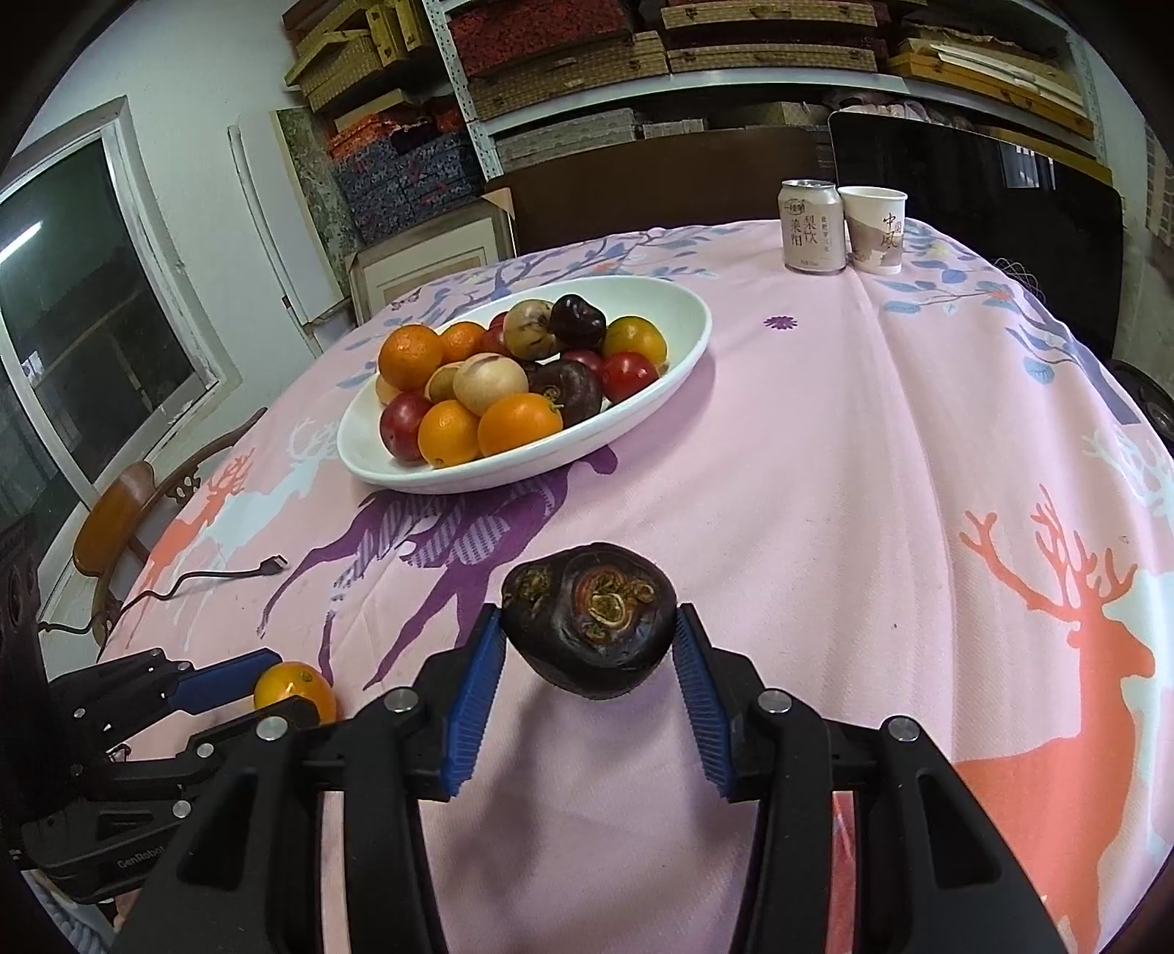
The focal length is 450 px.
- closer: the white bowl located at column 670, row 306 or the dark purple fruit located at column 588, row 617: dark purple fruit
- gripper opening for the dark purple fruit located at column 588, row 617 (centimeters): 4.4
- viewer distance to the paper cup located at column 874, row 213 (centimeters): 29.1
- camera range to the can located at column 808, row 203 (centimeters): 30.8
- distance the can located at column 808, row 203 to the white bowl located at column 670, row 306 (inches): 7.6
